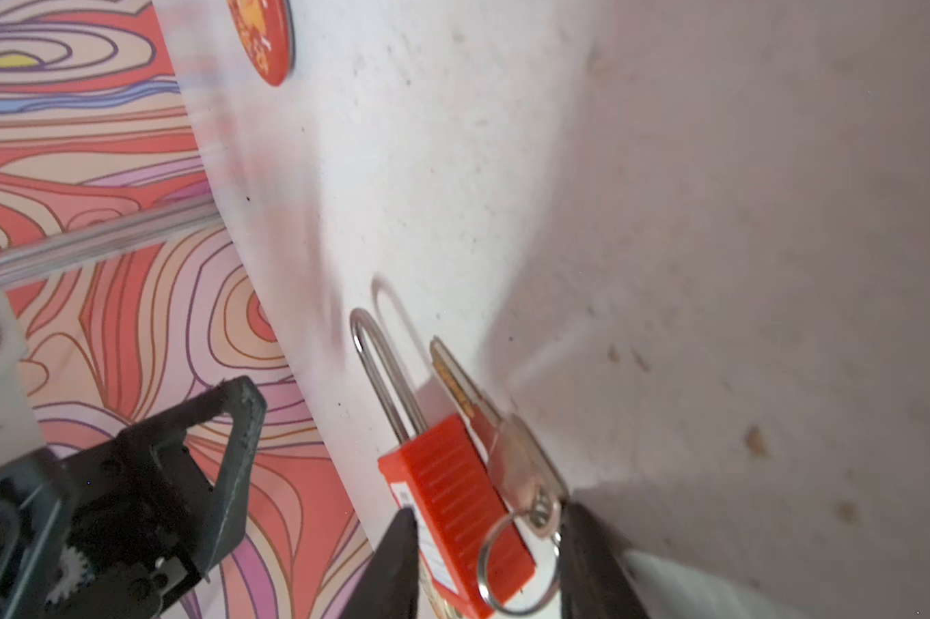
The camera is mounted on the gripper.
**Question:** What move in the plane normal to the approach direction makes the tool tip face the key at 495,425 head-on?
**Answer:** right: 0.4 cm; up: 0.8 cm

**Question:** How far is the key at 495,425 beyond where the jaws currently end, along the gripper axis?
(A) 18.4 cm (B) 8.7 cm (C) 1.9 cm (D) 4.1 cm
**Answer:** C

